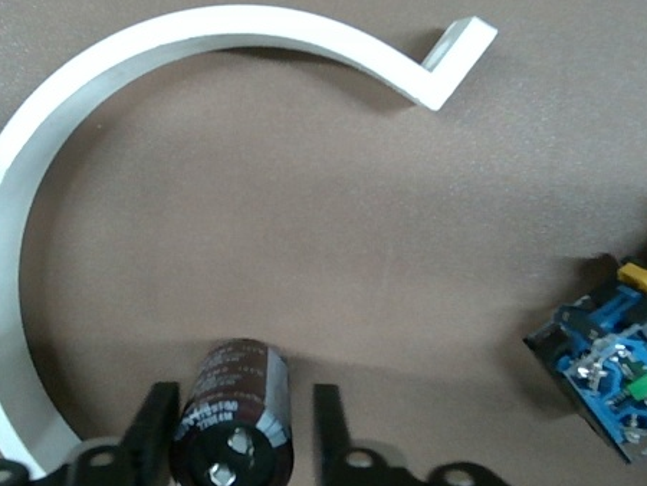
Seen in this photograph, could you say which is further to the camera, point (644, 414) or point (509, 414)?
point (509, 414)

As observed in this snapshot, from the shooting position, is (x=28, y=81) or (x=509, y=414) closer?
(x=28, y=81)

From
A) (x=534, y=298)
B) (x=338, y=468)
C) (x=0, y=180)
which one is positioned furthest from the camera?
(x=534, y=298)

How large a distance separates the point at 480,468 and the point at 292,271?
0.080 metres

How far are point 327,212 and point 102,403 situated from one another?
94 millimetres

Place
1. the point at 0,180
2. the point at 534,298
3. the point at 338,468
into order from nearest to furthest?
the point at 338,468 < the point at 0,180 < the point at 534,298

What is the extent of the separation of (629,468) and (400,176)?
124 millimetres

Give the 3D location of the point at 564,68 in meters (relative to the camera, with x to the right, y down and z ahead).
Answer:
(0.072, -0.052, 0.170)

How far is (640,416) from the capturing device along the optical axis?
0.159 metres

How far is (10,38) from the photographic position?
15.6 cm

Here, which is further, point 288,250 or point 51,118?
point 288,250

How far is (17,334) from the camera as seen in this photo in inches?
6.49

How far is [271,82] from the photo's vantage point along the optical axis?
6.45 inches

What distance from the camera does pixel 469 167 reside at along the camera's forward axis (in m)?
0.173

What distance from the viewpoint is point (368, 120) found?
0.168 metres

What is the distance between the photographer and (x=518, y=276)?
18.0 cm

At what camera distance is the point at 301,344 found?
17.8 centimetres

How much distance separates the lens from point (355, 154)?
16.9 cm

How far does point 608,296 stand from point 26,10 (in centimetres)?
19.3

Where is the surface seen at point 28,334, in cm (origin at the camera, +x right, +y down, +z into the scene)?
(-9.3, 2.9, 17.0)

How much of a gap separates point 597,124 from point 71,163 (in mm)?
160

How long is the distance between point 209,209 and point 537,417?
4.93 inches

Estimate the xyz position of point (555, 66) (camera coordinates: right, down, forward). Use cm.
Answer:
(6.9, -5.3, 17.0)
